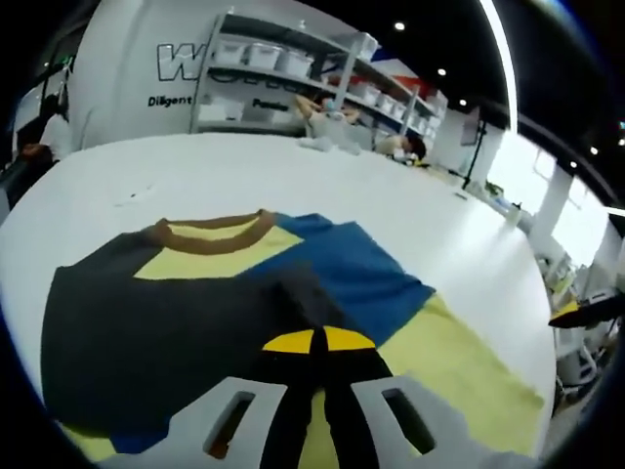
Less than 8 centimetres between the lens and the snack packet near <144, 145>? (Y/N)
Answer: The camera can't see the snack packet from here.
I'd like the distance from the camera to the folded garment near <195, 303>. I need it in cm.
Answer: 12 centimetres
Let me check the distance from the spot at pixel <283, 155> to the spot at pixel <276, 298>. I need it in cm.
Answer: 49 centimetres
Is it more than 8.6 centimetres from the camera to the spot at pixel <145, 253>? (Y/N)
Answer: Y
